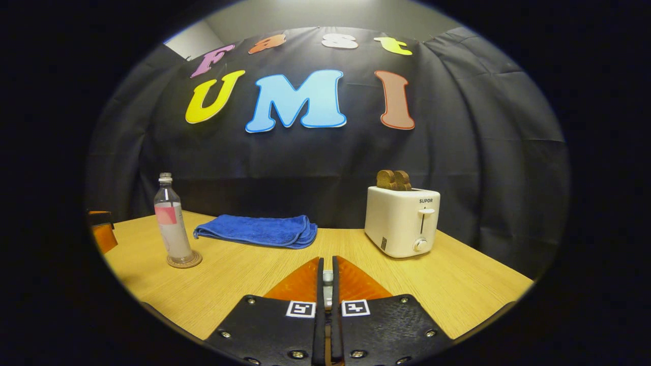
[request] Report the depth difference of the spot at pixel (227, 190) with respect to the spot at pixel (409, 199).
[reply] 245 millimeters
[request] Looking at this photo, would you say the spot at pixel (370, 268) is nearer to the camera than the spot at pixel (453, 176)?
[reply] yes
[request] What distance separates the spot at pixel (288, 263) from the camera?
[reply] 297 millimeters
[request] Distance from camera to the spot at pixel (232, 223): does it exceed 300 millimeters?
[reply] yes
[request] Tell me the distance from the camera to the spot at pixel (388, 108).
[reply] 508 millimeters
